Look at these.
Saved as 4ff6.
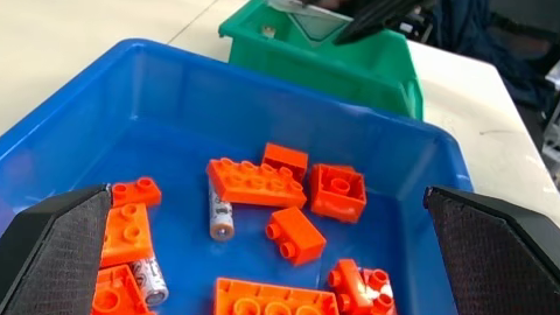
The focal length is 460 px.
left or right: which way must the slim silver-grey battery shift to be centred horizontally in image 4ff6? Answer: right
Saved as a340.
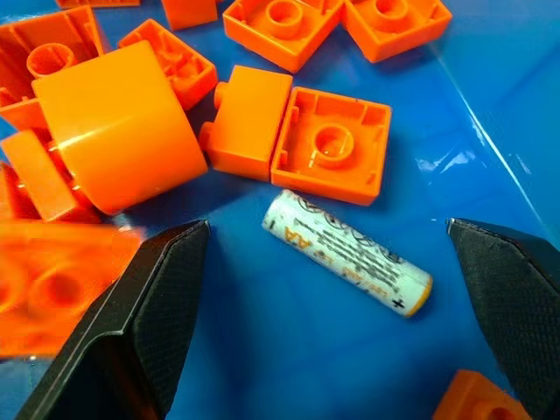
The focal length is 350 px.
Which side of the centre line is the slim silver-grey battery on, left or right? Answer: right
